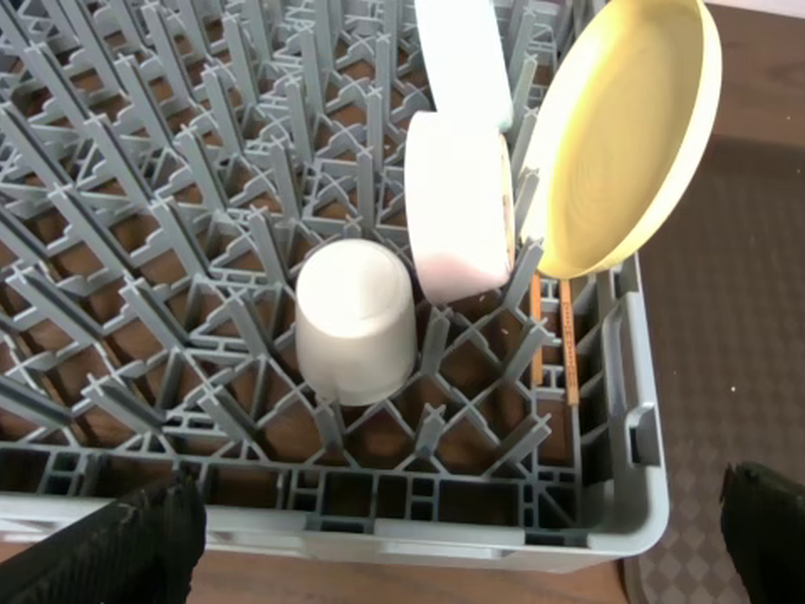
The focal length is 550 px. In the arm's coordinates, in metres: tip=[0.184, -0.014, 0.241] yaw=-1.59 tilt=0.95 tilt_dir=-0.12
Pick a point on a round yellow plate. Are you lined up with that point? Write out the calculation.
Round yellow plate: at (629, 106)
Where the gripper would land, going straight down: (397, 552)
Offset right in the image ≈ 0.131 m
Offset up in the image ≈ 0.259 m
Image right, in the arm's axes = (cos(yaw), sin(yaw)) = (cos(-1.59), sin(-1.59)) = (-0.019, -1.000)
Image up, in the arm's axes = (-sin(yaw), cos(yaw)) = (1.000, -0.019)
Move = offset right · image right + offset up · image up = 0.131 · (-0.019, -1.000) + 0.259 · (1.000, -0.019) = (0.257, -0.136) m
Target = tip + move = (0.184, -0.014) + (0.257, -0.136) = (0.441, -0.150) m
Length of the move = √(0.257² + (-0.136)²) = 0.291 m
Lined up (within 0.02 m)? 0.291 ≥ 0.02, so no
